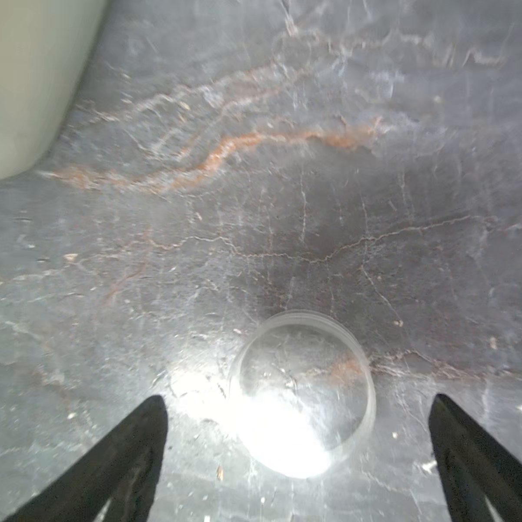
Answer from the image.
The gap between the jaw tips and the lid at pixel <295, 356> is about 45 mm.
